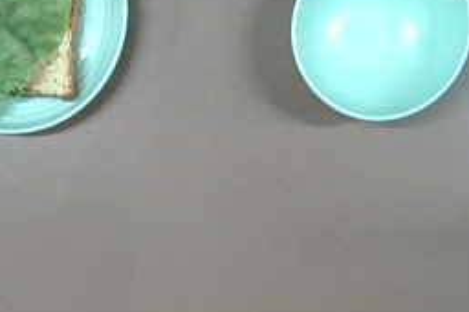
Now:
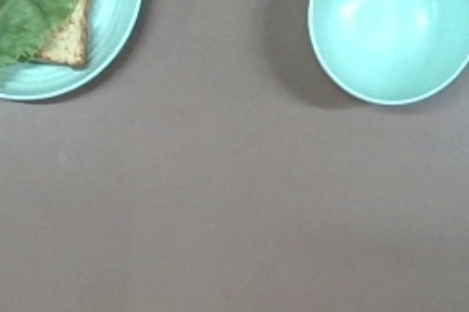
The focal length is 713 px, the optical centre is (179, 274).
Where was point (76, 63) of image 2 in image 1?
[65, 94]
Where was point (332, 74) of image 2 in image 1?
[320, 93]
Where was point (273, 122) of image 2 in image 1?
[266, 142]
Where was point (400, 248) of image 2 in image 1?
[403, 264]
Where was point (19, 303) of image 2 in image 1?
out of view
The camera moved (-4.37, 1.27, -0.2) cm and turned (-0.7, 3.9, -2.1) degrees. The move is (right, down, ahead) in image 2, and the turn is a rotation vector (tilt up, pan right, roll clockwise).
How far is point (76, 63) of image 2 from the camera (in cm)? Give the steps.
Match in image 1: (65, 94)
Lens distortion: small
With the camera's turn undone = (65, 94) rotated by (0.7, -3.9, 2.1) degrees = (21, 77)
Parallax in x = 21 - 76 = -55 px
Pixels from centre = 21 - 179 = -158 px
Depth = (focal length * move right - pixels from centre * move ahead) / parallax = (713 * (-4.37) - (-158) * (-0.2)) / (-55) = (-3115.81 - 31.6) / (-55) = -3147.41 / (-55) = 57.2 cm
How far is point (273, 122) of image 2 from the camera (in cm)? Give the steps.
Match in image 1: (266, 142)
Lens distortion: small
With the camera's turn undone = (266, 142) rotated by (0.7, -3.9, 2.1) degrees = (222, 136)
Parallax in x = 222 - 273 = -51 px
Pixels from centre = 222 - 179 = 43 px
Depth = (focal length * move right - pixels from centre * move ahead) / parallax = (713 * (-4.37) - 43 * (-0.2)) / (-51) = (-3115.81 - (-8.6)) / (-51) = -3107.21 / (-51) = 60.9 cm
